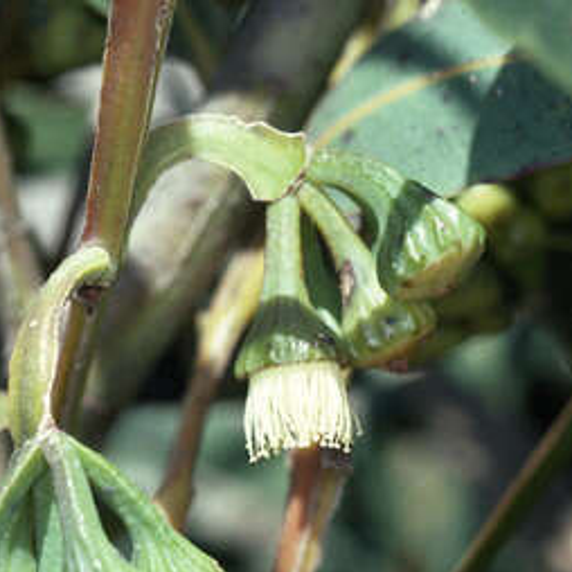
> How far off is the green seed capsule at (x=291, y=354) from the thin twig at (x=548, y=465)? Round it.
9 cm
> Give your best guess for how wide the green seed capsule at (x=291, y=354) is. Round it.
1 cm
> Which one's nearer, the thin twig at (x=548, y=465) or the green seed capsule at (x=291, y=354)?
the green seed capsule
